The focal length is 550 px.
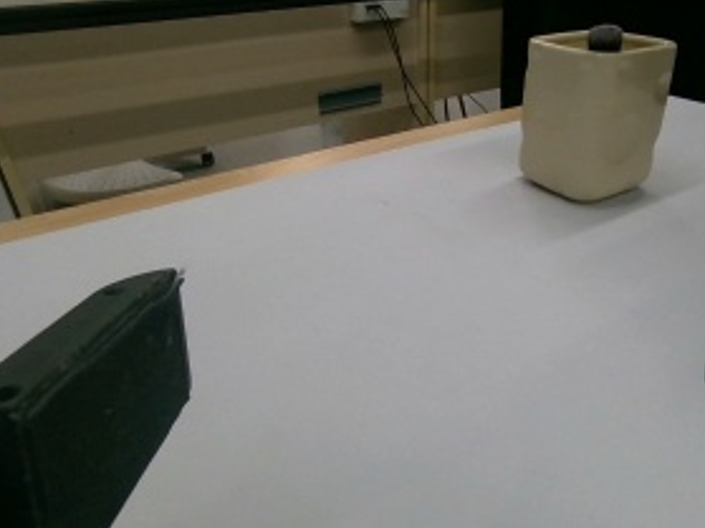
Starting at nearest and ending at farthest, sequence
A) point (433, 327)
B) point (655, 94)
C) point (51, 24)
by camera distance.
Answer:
point (433, 327) → point (655, 94) → point (51, 24)

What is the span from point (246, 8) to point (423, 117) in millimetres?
831

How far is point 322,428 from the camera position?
0.23m

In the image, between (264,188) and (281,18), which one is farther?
(281,18)

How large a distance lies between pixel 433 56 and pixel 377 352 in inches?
63.83

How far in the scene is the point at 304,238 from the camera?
37.5 centimetres

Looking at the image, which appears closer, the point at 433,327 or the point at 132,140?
the point at 433,327

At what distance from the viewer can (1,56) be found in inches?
47.31

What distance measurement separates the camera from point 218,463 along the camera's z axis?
21.8 centimetres

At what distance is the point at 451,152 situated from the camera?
0.51 m

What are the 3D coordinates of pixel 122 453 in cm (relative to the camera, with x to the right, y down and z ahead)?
(-3.0, 2.5, 7.5)

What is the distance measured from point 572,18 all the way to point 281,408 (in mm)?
1358

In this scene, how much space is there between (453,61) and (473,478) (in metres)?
1.75

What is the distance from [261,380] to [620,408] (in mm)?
159

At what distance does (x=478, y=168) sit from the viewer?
47.1 centimetres

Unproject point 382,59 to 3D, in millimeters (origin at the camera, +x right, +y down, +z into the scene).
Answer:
(93, -615, 1633)

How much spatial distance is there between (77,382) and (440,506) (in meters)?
0.16

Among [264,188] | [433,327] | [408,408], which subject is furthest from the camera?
[264,188]

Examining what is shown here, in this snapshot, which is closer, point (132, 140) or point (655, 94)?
point (655, 94)

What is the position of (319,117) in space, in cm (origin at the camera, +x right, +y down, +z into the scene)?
(-9.5, -43.6, 163.6)

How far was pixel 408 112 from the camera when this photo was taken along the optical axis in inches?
69.71

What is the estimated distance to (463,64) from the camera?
5.841 feet

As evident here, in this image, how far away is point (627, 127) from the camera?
36.7cm
